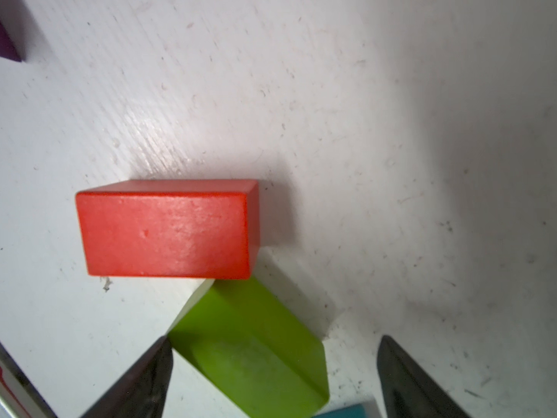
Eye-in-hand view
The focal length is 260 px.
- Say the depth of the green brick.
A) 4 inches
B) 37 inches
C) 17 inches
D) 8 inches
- A) 4 inches
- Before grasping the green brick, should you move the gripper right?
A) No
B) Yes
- A) No
